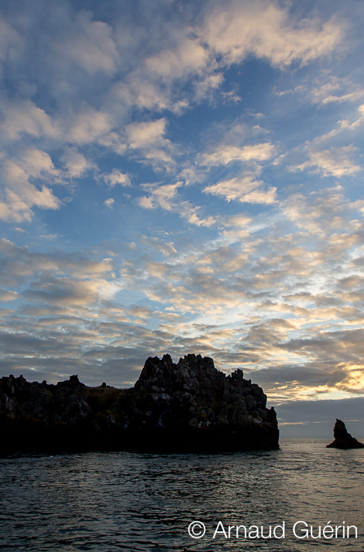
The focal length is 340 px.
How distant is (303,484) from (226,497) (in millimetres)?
17323

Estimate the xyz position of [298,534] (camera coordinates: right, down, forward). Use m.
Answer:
(8.42, 18.59, 24.34)

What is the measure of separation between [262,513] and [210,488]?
14693 mm

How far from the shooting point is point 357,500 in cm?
3716

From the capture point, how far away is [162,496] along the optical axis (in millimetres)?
38125

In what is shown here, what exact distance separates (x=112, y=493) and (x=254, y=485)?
66.1ft

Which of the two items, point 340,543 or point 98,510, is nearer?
point 340,543

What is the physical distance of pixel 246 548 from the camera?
70.4ft

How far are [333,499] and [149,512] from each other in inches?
843

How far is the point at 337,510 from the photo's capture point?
3234cm

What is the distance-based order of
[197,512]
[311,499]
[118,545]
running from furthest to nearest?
[311,499], [197,512], [118,545]

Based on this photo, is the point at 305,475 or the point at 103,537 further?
the point at 305,475

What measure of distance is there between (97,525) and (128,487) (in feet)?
62.8

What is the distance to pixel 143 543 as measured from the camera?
21.9 meters

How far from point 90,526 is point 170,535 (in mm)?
6561

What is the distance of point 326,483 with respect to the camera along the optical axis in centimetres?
5038

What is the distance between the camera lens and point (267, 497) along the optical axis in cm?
3816

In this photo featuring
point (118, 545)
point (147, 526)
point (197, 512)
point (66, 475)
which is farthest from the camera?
point (66, 475)

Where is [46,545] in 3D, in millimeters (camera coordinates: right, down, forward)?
(-8471, 16928, 21203)

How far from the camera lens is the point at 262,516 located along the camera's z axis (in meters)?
29.3

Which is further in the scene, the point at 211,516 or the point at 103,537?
the point at 211,516

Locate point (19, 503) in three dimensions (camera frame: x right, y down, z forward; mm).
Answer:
(-16019, 22361, 33250)

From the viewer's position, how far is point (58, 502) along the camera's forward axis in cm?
3406
